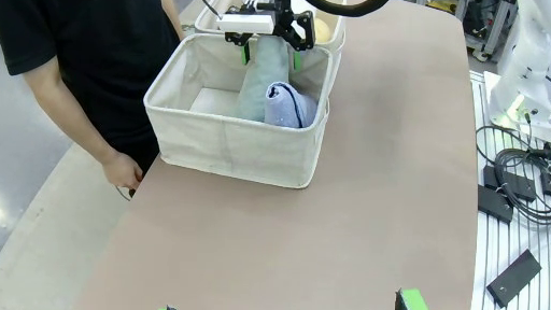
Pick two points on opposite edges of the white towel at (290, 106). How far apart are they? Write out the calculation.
Physical span ≈ 5.6 cm
Endpoints: (288, 126), (293, 88)
Apparent span = √((293 - 288)² + (126 - 88)²) = 38 px
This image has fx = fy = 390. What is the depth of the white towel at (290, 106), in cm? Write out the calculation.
Depth = focal length × physical span / apparent span = 390 × 5.6 / 38 = 57.5 cm
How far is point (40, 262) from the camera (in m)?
1.562
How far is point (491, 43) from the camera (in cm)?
202.7
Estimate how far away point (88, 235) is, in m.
1.623
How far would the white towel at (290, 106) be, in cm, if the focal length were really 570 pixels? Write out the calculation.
Depth = focal length × physical span / apparent span = 570 × 5.6 / 38 = 84.0 cm
